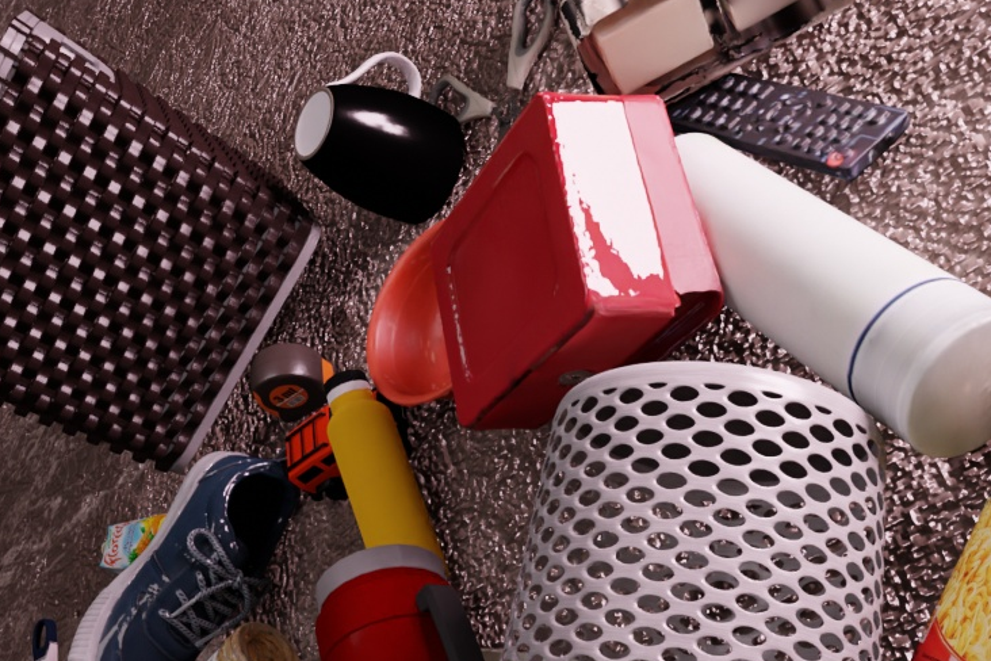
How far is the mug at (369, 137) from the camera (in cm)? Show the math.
Edges: (331, 83), (433, 216)
Physical size: about 11.8 cm
Size in the image = sqrt((433 - 331)^2 + (216 - 83)^2) = 168 px
Focal length: about 1240 px
Distance from the camera = focal length * physical size / size in the image = 1240 * 11.8 / 168 = 87.1 cm
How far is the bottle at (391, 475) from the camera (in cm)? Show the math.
Edges: (341, 373), (401, 545)
Physical size: about 11.3 cm
Size in the image = sqrt((401 - 341)^2 + (545 - 373)^2) = 182 px
Distance from the camera = focal length * physical size / size in the image = 1240 * 11.3 / 182 = 77.0 cm
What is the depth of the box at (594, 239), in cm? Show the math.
Edges: (543, 92), (543, 424)
Physical size: about 17.3 cm
Size in the image = 424 - 92 = 332 px
Distance from the camera = focal length * physical size / size in the image = 1240 * 17.3 / 332 = 64.6 cm
